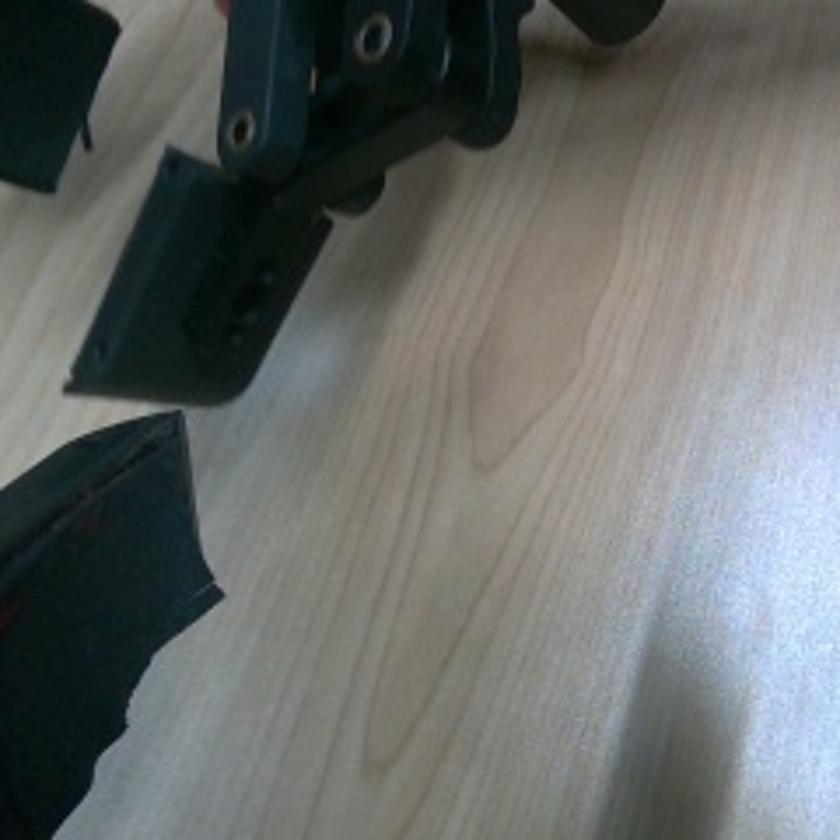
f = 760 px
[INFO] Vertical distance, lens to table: 14 cm
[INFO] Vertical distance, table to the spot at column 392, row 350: 0 cm
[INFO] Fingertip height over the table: 4 cm
